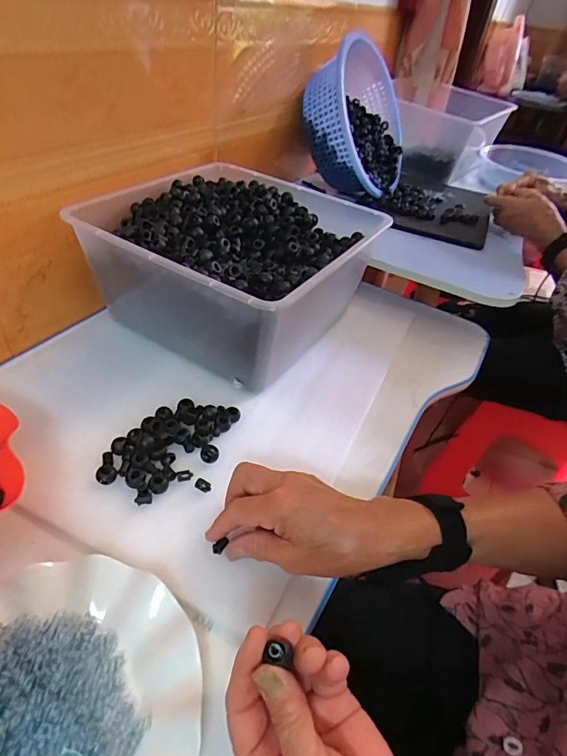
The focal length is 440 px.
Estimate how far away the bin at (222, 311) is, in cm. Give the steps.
Edge pixels: (63, 209), (320, 336)
Actual size: about 37.8 cm
Apparent size = sqrt((320 - 63)^2 + (336 - 209)^2) = 287 px
Depth = focal length * actual size / apparent size = 440 * 37.8 / 287 = 58.0 cm
